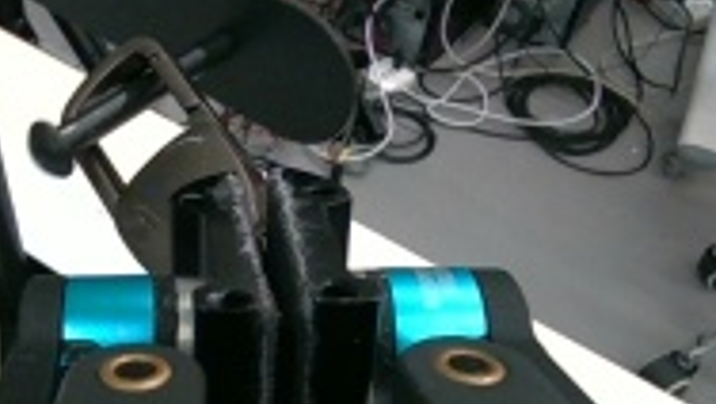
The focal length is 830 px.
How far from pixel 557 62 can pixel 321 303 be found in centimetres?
153.4

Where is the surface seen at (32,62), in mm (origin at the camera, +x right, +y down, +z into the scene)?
(-176, -77, 434)

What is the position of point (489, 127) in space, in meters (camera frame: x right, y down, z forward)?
(0.208, -0.119, 1.469)

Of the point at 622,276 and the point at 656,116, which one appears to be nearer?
the point at 622,276

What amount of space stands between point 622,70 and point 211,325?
1.62 m

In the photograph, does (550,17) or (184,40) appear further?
(550,17)

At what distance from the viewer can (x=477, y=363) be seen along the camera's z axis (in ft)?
0.26

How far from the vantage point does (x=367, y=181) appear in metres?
1.34

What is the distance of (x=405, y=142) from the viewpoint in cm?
141.4

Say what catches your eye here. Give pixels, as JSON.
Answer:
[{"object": "key ring", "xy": [165, 150]}]

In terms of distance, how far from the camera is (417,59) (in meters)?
1.53

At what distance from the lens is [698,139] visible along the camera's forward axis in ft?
4.50

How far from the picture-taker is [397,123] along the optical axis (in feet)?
4.73

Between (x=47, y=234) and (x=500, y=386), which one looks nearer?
(x=500, y=386)

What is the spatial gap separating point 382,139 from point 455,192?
0.481ft

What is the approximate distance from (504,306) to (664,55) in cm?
167.7

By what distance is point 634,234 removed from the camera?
4.414 feet

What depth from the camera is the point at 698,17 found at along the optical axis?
1678 mm
